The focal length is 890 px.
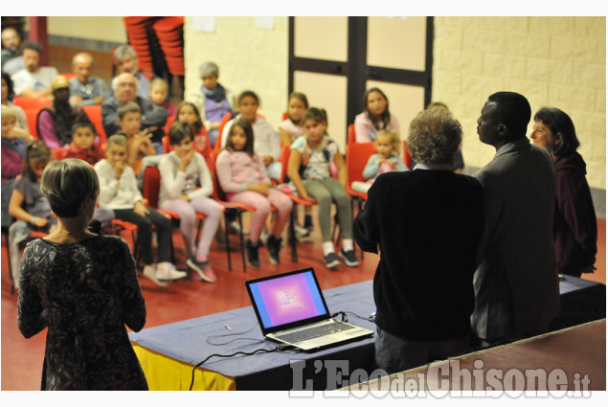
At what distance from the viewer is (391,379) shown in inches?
90.7

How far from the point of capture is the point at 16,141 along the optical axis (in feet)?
20.4

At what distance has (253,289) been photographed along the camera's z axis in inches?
137

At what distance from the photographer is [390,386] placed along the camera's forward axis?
7.42ft

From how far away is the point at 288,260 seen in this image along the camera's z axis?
636 cm

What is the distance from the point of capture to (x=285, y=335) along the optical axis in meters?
3.39

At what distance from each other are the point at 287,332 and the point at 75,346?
3.58ft

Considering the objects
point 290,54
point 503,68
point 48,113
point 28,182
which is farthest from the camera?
point 290,54

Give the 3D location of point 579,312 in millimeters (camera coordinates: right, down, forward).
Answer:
(1230, 487, 3990)

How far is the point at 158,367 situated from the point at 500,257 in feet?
4.26

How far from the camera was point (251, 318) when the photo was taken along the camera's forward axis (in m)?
3.62

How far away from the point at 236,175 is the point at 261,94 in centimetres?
376

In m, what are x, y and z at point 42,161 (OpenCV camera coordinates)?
(-1.60, -0.26, 5.48)

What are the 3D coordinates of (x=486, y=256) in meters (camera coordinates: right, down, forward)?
(0.60, 0.17, 2.93)

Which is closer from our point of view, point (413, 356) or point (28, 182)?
point (413, 356)

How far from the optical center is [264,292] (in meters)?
3.52

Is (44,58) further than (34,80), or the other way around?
(44,58)

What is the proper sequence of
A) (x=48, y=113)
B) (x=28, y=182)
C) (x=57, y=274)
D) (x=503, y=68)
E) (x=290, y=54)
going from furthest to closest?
(x=290, y=54) > (x=503, y=68) > (x=48, y=113) > (x=28, y=182) > (x=57, y=274)

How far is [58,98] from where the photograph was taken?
22.3 ft

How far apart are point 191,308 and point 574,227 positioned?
7.89 ft

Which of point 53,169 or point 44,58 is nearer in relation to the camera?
point 53,169

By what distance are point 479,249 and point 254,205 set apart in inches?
134

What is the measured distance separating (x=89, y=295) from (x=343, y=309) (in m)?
1.51
